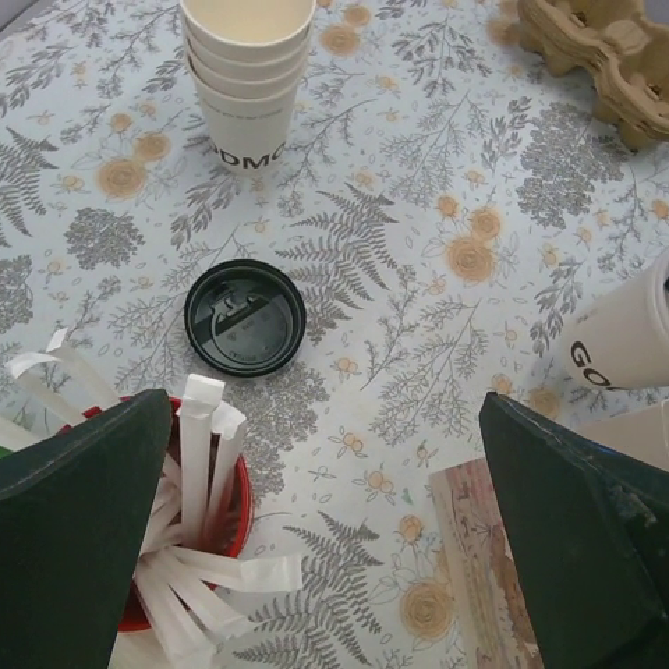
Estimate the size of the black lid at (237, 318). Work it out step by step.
Actual size ~ 9.2 cm
Opposite edges: (184, 318), (305, 318)
Apparent size = 305 - 184 = 121 px
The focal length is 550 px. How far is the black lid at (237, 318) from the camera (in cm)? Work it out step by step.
Distance from the camera = focal length * actual size / apparent size = 550 * 9.2 / 121 = 41.8 cm
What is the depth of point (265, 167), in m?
0.48
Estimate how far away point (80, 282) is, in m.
0.44
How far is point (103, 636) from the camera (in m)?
0.11
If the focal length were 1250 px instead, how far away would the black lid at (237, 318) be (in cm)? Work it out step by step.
Distance from the camera = focal length * actual size / apparent size = 1250 * 9.2 / 121 = 95.0 cm
